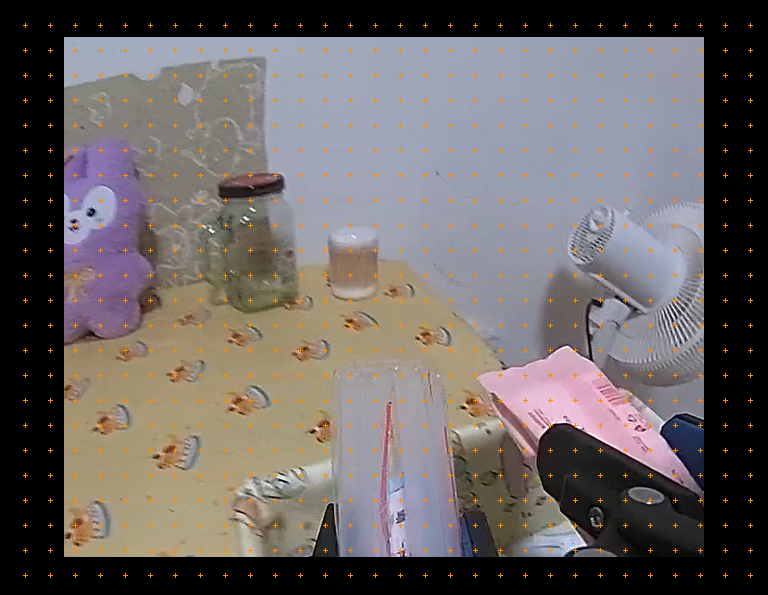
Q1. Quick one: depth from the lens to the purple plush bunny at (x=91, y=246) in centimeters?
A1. 48.0

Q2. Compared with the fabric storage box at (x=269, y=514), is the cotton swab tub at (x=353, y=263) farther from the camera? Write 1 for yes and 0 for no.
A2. 1

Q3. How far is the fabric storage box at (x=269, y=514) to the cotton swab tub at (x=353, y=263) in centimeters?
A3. 41.2

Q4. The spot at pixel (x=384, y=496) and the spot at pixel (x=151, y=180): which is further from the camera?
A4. spot at pixel (x=151, y=180)

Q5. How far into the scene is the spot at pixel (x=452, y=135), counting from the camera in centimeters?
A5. 68.0

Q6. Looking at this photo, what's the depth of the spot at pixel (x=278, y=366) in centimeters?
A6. 44.8

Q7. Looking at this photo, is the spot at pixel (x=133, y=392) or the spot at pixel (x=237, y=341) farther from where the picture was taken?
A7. spot at pixel (x=237, y=341)

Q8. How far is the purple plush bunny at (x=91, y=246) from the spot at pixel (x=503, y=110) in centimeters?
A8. 55.2

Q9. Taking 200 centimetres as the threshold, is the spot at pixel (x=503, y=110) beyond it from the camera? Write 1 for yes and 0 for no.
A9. 0

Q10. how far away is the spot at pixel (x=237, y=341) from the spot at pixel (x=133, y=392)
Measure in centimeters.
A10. 11.7

